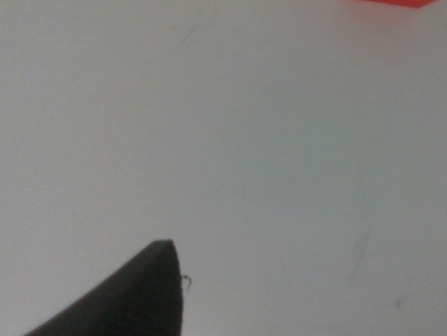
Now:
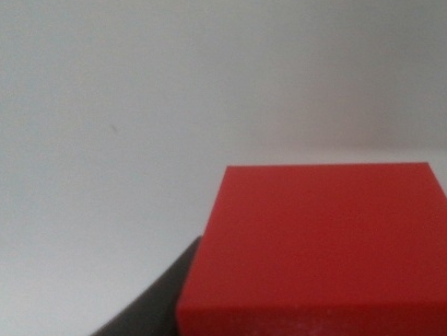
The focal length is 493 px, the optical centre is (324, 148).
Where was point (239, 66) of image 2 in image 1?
out of view
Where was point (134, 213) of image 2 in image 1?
[291, 16]
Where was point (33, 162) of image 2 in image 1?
out of view
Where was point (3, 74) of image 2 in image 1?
out of view
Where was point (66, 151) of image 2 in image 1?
out of view
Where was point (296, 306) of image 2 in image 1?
out of view
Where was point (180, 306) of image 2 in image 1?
on the gripper
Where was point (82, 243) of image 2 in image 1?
[257, 35]
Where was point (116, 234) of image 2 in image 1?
[278, 30]
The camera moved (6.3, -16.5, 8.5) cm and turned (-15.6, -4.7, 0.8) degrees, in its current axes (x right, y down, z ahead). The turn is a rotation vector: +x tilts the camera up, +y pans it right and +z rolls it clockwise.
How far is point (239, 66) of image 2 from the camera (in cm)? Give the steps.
Same point in image 1: out of view, so can't triangulate
Depth ≈ 14.1 cm
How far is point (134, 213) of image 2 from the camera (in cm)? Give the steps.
Same point in image 1: (291, 16)
Lens distortion: small
Corrected for the turn = (291, 16) rotated by (15.6, 4.7, -0.8) degrees = (327, -143)
Disparity in y = -143 - 213 = -356 px
Pixels from centre = -143 - 148 = -291 px
Depth = (focal length * move down - pixels from centre * move ahead) / disparity = (493 * (-16.5) - (-291) * 8.5) / (-356) = (-8134.5 - (-2473.5)) / (-356) = -5661 / (-356) = 15.9 cm
